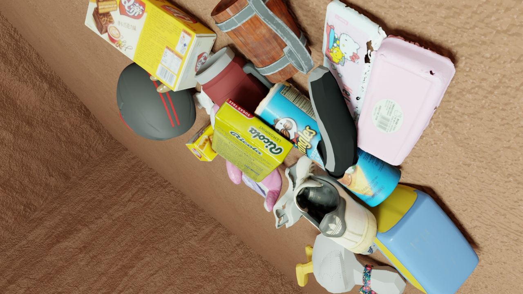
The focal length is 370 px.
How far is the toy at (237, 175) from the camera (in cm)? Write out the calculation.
Edge pixels: (210, 114), (280, 191)
True size across the view ~ 21.6 cm
Size in the image = sqrt((280 - 210)**2 + (191 - 114)**2) = 104 px
Depth = focal length * true size / size in the image = 370 * 21.6 / 104 = 76.8 cm
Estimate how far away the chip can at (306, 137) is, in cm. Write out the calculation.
Edge pixels: (267, 95), (391, 194)
True size across the view ~ 24.1 cm
Size in the image = sqrt((391 - 267)**2 + (194 - 95)**2) = 159 px
Depth = focal length * true size / size in the image = 370 * 24.1 / 159 = 56.1 cm
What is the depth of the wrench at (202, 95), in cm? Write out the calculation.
Edge pixels: (209, 53), (209, 115)
True size across the view ~ 13.4 cm
Size in the image = 115 - 53 = 62 px
Depth = focal length * true size / size in the image = 370 * 13.4 / 62 = 80.0 cm
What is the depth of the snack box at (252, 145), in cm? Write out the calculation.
Edge pixels: (215, 112), (282, 162)
True size across the view ~ 13.9 cm
Size in the image = sqrt((282 - 215)**2 + (162 - 112)**2) = 84 px
Depth = focal length * true size / size in the image = 370 * 13.9 / 84 = 61.2 cm
